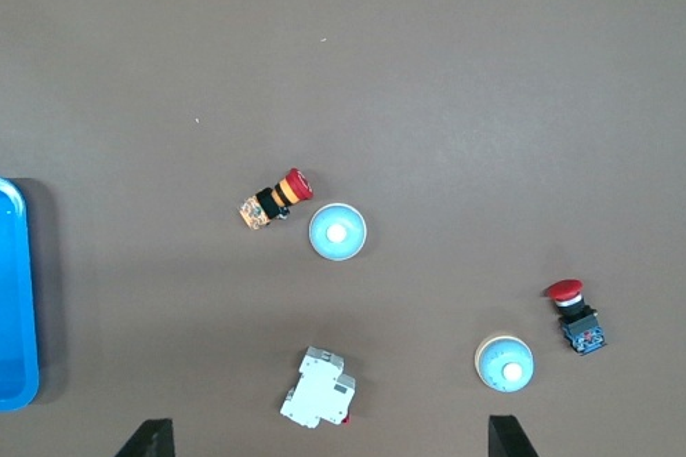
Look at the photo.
What width must the gripper clear to close on the white plastic circuit breaker (cm)? Reply in plain English. -> That'd be about 5.9 cm.
Determine the length of the white plastic circuit breaker. Answer in cm. Reply in plain English. -> It measures roughly 8.3 cm.
